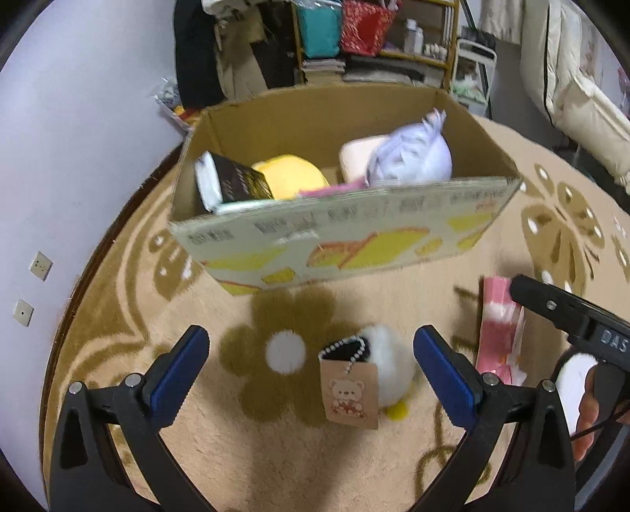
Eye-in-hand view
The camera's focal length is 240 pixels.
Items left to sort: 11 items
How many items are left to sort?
There are 11 items left to sort.
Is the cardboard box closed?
No, the cardboard box is open at the top.
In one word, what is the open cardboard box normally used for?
Storage
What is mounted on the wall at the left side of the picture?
Two small square plates
Is the yellow plush seen at (x=291, y=181) at a shallower depth than the purple plush seen at (x=409, y=159)? True or false?
false
